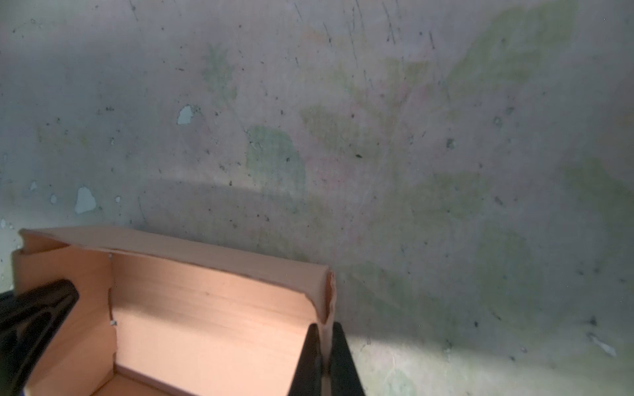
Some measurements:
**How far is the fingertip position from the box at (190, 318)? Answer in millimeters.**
90

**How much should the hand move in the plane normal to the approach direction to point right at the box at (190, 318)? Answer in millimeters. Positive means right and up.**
(-79, -30)

